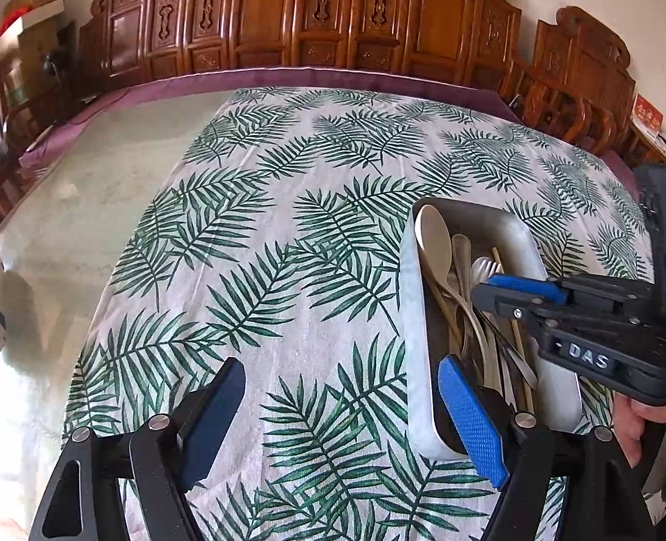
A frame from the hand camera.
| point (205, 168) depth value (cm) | 35.1 |
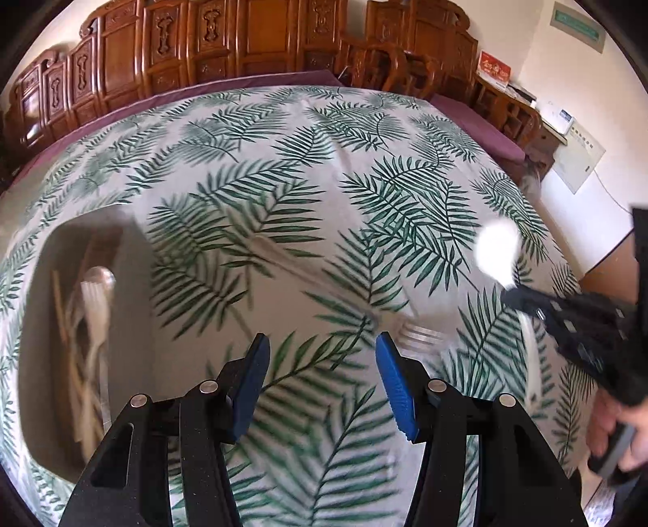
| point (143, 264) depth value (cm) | 15.6 |
